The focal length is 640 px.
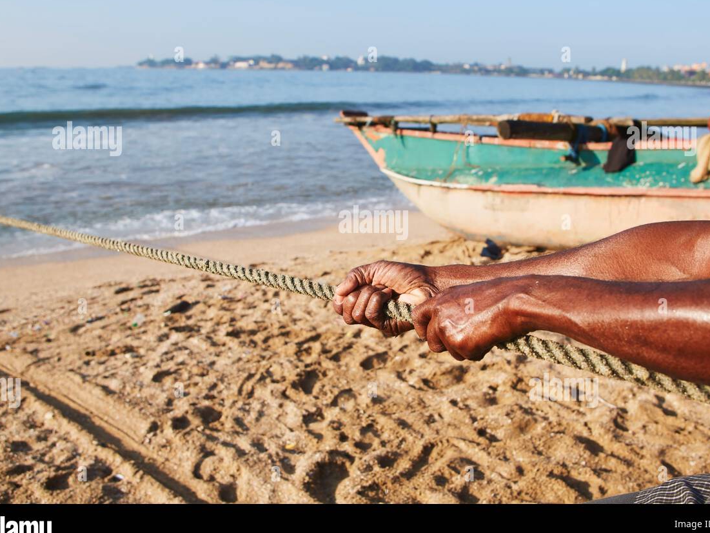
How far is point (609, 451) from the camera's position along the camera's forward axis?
3.43m

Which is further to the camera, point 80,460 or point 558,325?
point 80,460

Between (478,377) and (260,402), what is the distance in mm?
1440

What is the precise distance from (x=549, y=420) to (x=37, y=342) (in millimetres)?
3923

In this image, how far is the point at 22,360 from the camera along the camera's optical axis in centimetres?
482

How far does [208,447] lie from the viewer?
3.64m

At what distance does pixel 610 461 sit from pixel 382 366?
5.59ft

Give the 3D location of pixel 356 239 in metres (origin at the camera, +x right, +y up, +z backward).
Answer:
(0.03, 0.38, -8.83)

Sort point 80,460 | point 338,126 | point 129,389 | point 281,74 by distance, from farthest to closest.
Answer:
point 281,74 > point 338,126 > point 129,389 > point 80,460

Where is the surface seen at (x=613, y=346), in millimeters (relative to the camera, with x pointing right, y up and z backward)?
(525, -163, -1294)

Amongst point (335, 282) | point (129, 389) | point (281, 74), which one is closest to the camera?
point (129, 389)

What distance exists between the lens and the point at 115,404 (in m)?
4.13

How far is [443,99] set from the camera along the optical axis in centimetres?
3974

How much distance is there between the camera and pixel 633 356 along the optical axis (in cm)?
128

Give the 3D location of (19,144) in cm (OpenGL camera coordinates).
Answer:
(-874, 319, -1698)

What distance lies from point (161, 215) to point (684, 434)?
27.1 feet

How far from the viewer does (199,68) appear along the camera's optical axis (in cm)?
7508

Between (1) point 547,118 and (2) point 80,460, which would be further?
(1) point 547,118

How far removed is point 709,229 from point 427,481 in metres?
2.03

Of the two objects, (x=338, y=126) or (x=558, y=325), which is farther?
(x=338, y=126)

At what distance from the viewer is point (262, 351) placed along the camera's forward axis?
191 inches

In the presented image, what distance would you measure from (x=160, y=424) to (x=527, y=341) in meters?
2.92

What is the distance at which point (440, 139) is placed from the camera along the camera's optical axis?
7.80 metres
